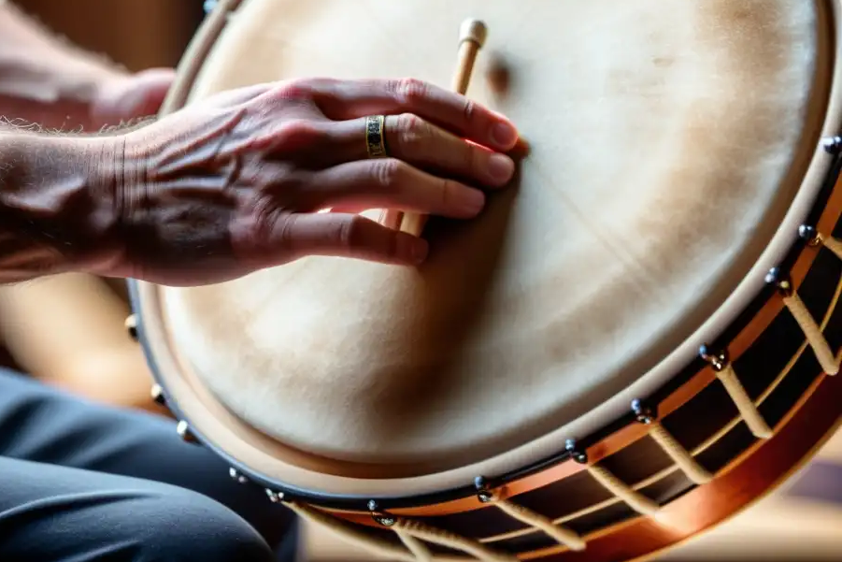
**From this vantage point, how far off is the wooden drumstick located at 458,86 in cm? No need to be exact. Tell me briefly.**
75 cm from the camera.

**please estimate depth for the surface at 95,441
(Unit: cm) No need to be exact. Answer in a sentence.**
The depth is 85 cm.

**What depth would a depth sensor at the camera report for the surface at 577,401 in cm? No need to be exact. Tell me briefly.**
Roughly 66 cm from the viewpoint.

